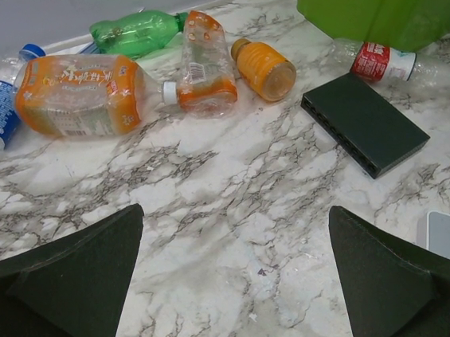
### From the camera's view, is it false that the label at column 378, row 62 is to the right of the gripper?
No.

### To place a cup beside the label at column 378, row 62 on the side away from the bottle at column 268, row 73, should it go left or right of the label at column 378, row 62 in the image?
Right.

